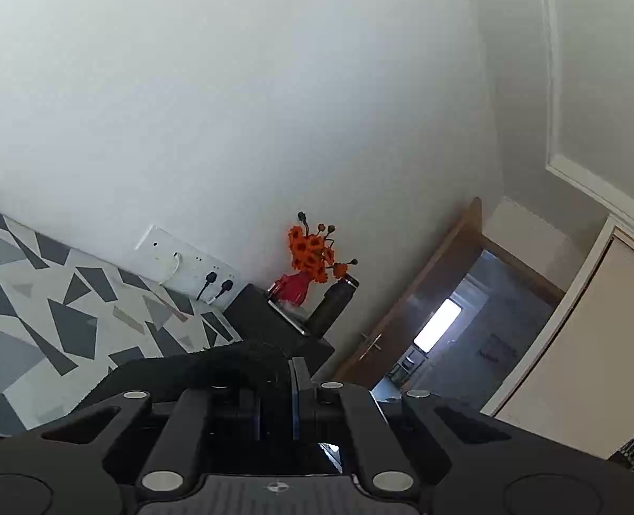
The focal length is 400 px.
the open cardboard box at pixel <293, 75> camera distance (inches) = not in the image
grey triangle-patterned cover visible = true
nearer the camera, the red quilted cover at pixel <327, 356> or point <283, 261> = not visible
